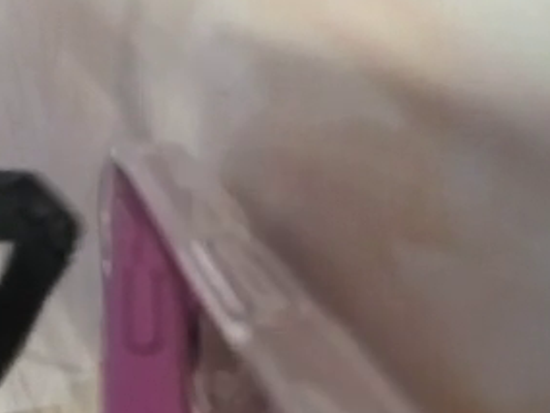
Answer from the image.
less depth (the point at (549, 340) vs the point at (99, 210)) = The point at (549, 340).
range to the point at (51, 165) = 24.7 centimetres.
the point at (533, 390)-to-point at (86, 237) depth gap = 13.0 centimetres.
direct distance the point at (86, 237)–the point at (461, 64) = 14.2 centimetres.
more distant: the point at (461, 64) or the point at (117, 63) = The point at (117, 63).
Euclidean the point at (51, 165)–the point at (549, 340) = 17.6 centimetres.
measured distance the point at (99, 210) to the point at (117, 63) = 3.3 centimetres.
